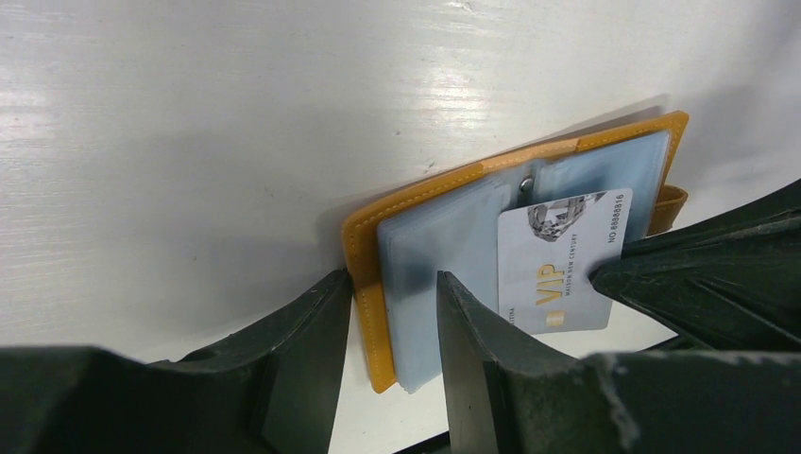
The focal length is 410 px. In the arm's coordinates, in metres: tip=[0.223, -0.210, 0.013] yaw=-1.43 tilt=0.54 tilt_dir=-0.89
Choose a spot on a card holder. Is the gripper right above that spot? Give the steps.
Card holder: at (437, 236)
Going straight down, the gripper lands at: (393, 277)
Error right in the image ≈ 0.018 m
Error up in the image ≈ 0.013 m
Image right, in the arm's axes = (cos(yaw), sin(yaw)) = (cos(-1.43), sin(-1.43)) = (0.140, -0.990)
Image up, in the arm's axes = (-sin(yaw), cos(yaw)) = (0.990, 0.140)
Move = error right * image right + error up * image up = 0.018 * (0.140, -0.990) + 0.013 * (0.990, 0.140) = (0.015, -0.016) m
Target = tip + move = (0.223, -0.210) + (0.015, -0.016) = (0.238, -0.226) m
Distance to move = sqrt(0.015^2 + (-0.016)^2) = 0.022 m
Lined up (within 0.02 m)? 0.022 >= 0.02, so no
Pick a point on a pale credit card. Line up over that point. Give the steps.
Pale credit card: at (560, 235)
Going straight down, the gripper lands at: (393, 277)
Error right in the image ≈ 0.074 m
Error up in the image ≈ 0.000 m
Image right, in the arm's axes = (cos(yaw), sin(yaw)) = (cos(-1.43), sin(-1.43)) = (0.140, -0.990)
Image up, in the arm's axes = (-sin(yaw), cos(yaw)) = (0.990, 0.140)
Move = error right * image right + error up * image up = 0.074 * (0.140, -0.990) + 0.000 * (0.990, 0.140) = (0.010, -0.073) m
Target = tip + move = (0.223, -0.210) + (0.010, -0.073) = (0.233, -0.283) m
Distance to move = sqrt(0.010^2 + (-0.073)^2) = 0.074 m
Lined up before the move (within 0.02 m)? 0.074 >= 0.02, so no
